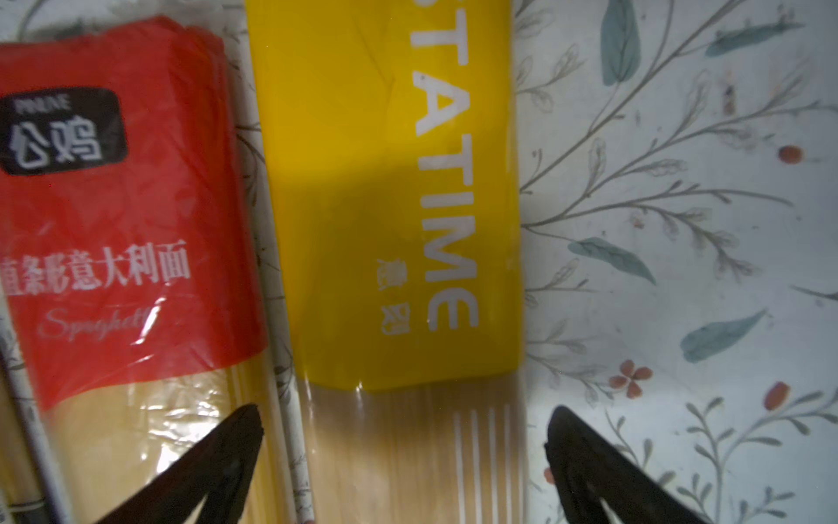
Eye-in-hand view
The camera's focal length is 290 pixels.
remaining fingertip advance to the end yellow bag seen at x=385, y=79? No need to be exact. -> 3 cm
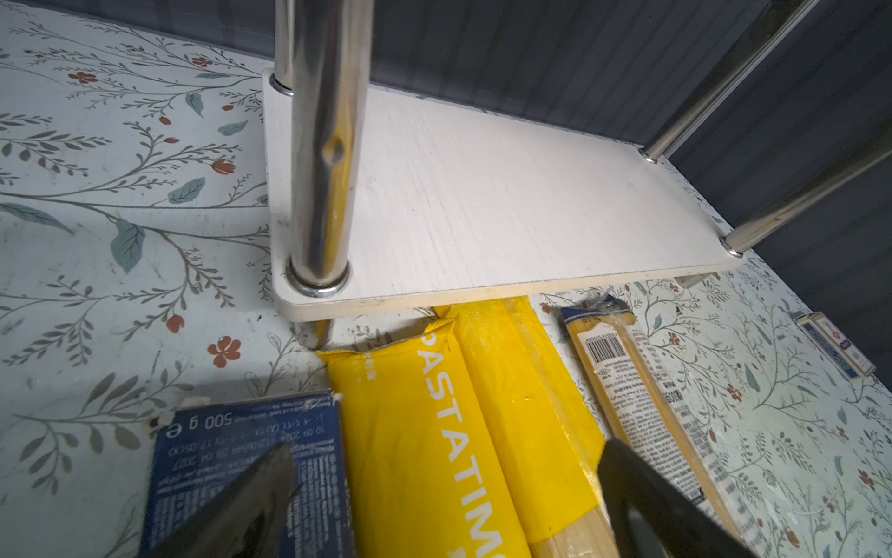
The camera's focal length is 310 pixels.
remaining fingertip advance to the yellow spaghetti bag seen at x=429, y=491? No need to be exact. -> 3 cm
